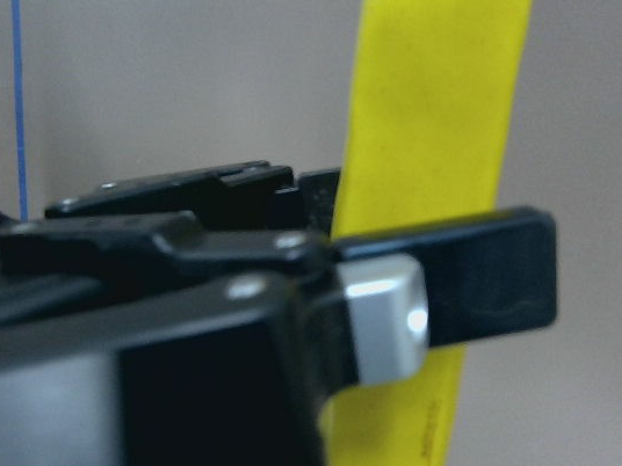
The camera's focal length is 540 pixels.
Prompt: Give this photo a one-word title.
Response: Grip

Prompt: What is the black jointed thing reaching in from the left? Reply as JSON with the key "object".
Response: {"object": "robot gripper"}

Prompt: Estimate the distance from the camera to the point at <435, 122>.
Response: 110 mm

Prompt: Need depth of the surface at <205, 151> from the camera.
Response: 410 mm

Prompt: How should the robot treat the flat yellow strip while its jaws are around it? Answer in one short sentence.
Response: Hold it gently but firmly so it doesn't bend or slip.

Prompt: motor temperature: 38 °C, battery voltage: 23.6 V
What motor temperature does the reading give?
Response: 38 °C

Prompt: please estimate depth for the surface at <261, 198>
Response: 144 mm

